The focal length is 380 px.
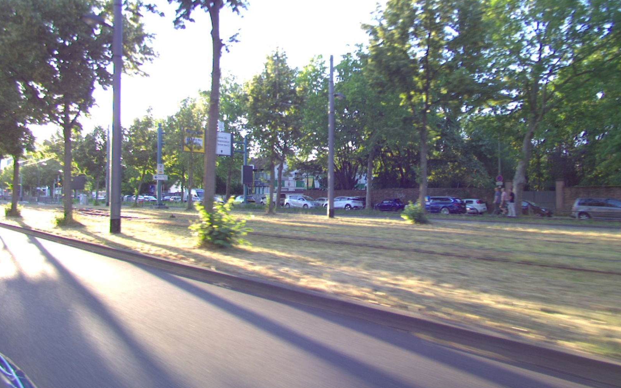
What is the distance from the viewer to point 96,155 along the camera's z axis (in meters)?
42.4

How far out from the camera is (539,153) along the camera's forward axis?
56645 mm

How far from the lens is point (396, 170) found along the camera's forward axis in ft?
158

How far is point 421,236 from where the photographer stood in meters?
12.3

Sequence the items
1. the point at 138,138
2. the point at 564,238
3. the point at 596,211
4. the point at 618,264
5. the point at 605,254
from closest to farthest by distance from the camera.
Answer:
1. the point at 618,264
2. the point at 605,254
3. the point at 564,238
4. the point at 596,211
5. the point at 138,138

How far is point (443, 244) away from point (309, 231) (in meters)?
5.16

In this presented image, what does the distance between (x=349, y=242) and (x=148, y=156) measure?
31111 millimetres

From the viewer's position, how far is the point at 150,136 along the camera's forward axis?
35771 mm

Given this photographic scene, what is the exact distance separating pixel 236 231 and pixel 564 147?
46.0 m

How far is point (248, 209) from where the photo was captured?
38.7 meters

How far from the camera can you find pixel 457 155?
4556cm

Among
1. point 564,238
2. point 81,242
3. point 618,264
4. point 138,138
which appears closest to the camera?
point 618,264

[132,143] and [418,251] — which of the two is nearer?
[418,251]

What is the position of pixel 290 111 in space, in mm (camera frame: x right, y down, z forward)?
(-1253, -5049, 24225)

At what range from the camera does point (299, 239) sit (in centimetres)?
1141

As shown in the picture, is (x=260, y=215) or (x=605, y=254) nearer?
(x=605, y=254)

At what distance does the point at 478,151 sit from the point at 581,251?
43.0 metres

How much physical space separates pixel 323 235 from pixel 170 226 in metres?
7.16

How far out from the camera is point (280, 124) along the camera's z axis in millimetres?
21494

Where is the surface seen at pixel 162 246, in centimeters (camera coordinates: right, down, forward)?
(-359, 123, 950)

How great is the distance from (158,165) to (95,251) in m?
25.4

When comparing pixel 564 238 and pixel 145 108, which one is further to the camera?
pixel 145 108

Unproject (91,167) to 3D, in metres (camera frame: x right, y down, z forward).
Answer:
(-24.58, -2.89, 43.84)
